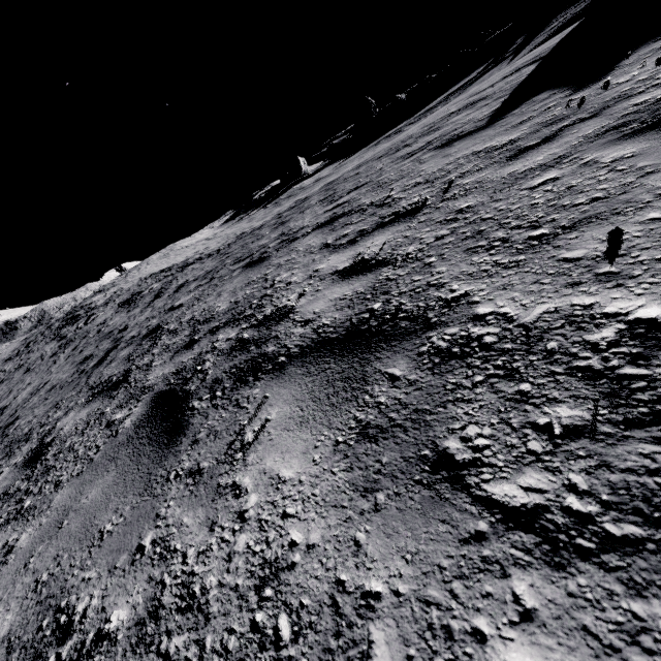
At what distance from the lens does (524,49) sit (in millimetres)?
14906

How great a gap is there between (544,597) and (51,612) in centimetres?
191

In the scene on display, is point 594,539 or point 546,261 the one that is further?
point 546,261

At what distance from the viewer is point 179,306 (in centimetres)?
730

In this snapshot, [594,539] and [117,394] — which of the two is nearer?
[594,539]

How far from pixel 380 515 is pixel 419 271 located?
159cm

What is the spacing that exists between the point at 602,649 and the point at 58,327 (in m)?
28.8

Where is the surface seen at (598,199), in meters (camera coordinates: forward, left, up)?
(1.74, -1.41, 0.69)

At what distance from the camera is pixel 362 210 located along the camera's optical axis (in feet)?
16.1

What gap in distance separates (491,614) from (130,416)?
3.13 meters

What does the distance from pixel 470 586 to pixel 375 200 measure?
4.91m

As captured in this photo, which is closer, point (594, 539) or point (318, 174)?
point (594, 539)

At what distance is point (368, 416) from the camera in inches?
52.5

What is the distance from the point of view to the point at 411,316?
1771 millimetres

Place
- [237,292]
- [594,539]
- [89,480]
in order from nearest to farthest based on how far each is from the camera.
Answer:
[594,539] → [89,480] → [237,292]

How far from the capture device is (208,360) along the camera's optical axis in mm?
3018

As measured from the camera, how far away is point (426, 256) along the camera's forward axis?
2.32 m

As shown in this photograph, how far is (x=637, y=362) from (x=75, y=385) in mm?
7953

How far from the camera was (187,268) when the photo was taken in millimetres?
16719

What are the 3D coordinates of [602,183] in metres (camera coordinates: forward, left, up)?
(1.86, -1.53, 0.83)

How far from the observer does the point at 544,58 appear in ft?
27.3

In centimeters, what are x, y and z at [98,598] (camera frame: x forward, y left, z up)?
(132, 93, -107)

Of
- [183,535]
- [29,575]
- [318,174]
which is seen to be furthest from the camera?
[318,174]
